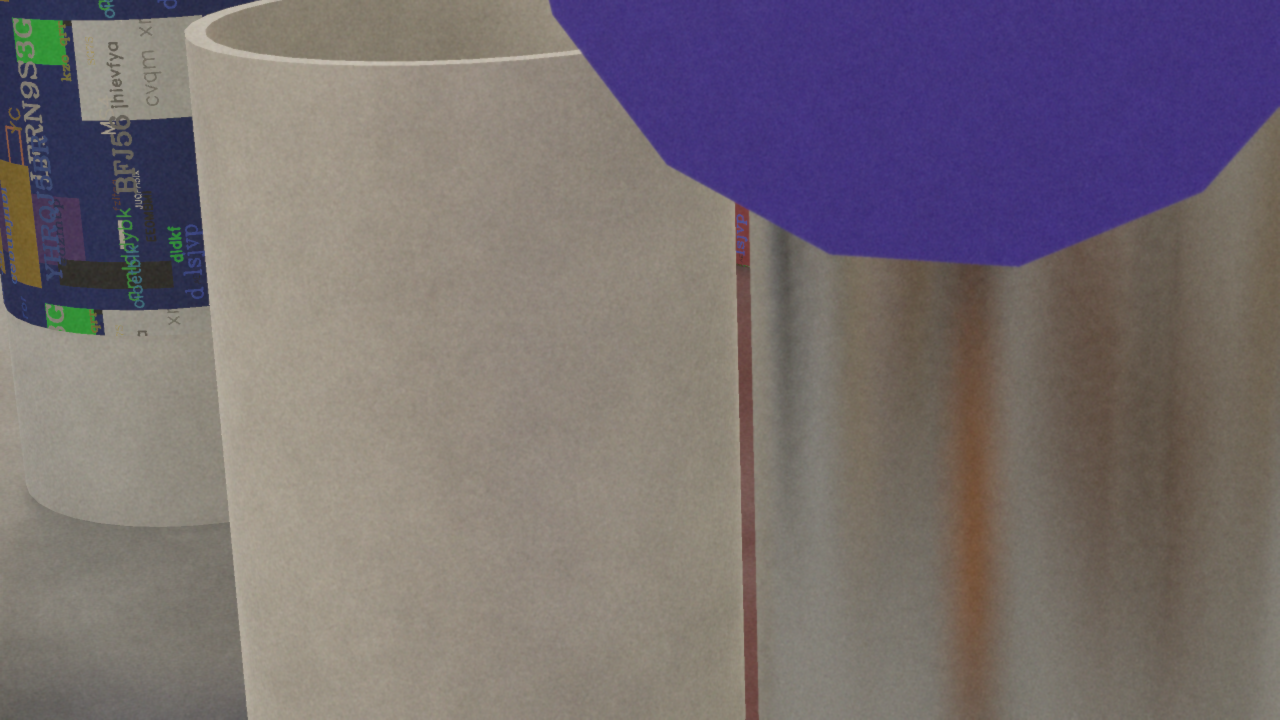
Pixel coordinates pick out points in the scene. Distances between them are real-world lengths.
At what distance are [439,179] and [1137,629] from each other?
145 millimetres

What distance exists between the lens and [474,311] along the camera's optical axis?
31.4 centimetres

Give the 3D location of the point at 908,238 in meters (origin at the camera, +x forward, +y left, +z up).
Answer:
(0.170, -0.020, 0.009)

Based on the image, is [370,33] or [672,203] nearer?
[672,203]

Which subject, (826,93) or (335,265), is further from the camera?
(335,265)

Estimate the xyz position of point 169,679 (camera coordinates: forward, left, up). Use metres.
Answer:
(0.395, 0.080, -0.055)

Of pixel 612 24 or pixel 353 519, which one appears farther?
pixel 353 519

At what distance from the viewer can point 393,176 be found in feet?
1.013

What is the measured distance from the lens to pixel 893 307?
183mm

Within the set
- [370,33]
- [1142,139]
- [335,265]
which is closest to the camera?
[1142,139]

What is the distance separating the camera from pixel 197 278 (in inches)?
17.67

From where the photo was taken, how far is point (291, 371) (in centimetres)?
32.4

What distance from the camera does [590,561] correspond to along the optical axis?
1.079ft

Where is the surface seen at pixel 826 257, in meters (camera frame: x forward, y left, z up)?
(0.188, -0.015, 0.008)

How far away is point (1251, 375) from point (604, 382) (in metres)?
0.147

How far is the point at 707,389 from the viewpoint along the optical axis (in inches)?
13.33

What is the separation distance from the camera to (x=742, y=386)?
537mm

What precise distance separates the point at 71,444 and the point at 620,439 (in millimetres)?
177

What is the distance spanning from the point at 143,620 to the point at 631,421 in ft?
0.439

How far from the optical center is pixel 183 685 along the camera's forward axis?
0.392m

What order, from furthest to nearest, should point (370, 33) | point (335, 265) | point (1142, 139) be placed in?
point (370, 33) > point (335, 265) > point (1142, 139)

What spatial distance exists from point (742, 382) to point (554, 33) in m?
0.177
